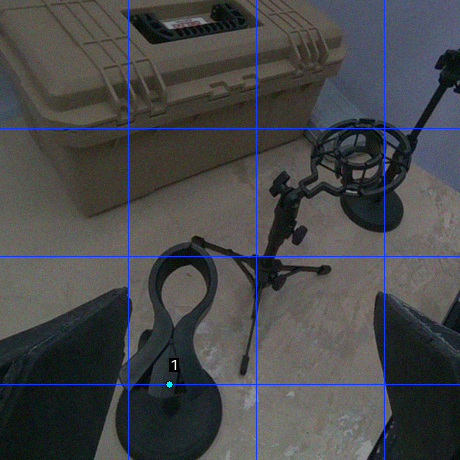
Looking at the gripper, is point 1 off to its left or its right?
left

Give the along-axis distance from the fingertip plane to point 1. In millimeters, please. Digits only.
15

